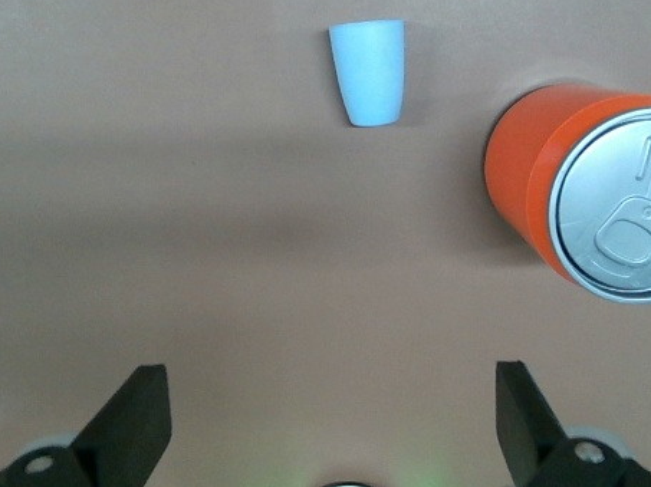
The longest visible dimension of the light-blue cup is 4.3 inches.
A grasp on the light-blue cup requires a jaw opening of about 2.7 inches.
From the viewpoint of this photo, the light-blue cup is 21.9 inches away.
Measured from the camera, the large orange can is 17.8 inches away.
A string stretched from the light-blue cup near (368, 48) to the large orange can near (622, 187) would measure 10.6 inches.
